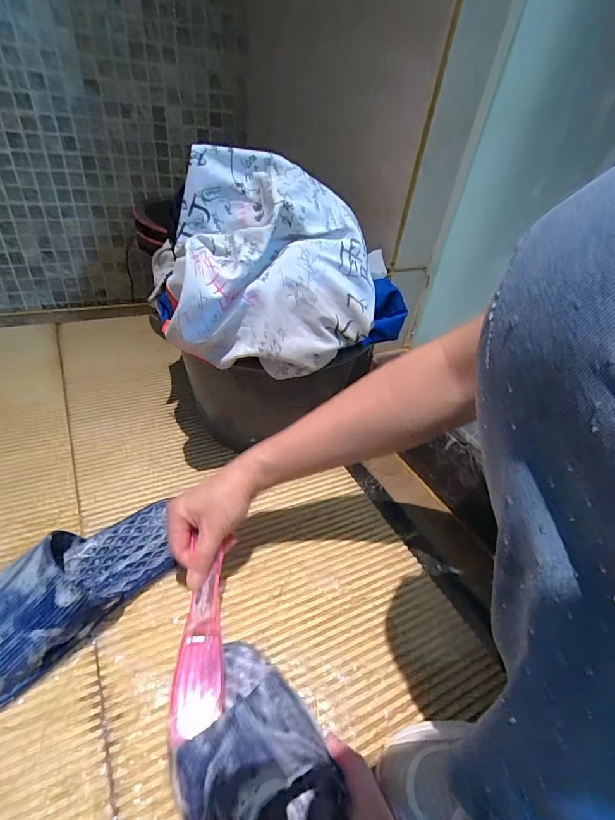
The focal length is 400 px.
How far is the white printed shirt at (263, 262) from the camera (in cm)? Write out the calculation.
Edge pixels: (275, 153), (276, 379)
Physical size ≈ 23.7 cm
Apparent size = √((276 − 275)² + (379 − 153)²) = 226 px
Distance = focal length × physical size / apparent size = 400 × 23.7 / 226 = 41.9 cm
